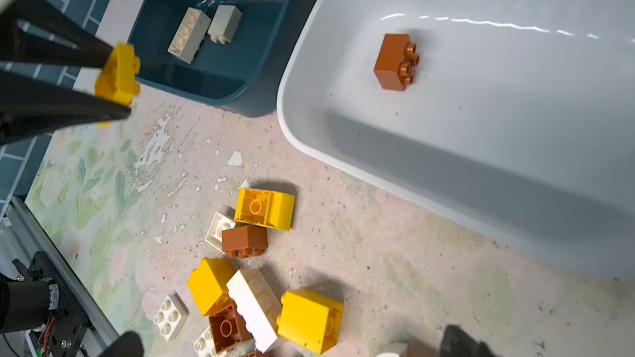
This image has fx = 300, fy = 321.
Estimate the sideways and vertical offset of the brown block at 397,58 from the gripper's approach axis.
right 91 millimeters, then up 54 millimeters

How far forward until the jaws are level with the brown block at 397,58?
approx. 188 millimeters

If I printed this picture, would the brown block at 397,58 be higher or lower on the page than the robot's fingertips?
higher

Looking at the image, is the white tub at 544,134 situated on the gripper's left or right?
right

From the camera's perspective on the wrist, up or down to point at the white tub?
up

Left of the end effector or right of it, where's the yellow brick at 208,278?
left

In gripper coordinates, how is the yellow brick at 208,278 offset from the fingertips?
left 71 millimeters, then down 129 millimeters, then forward 155 millimeters

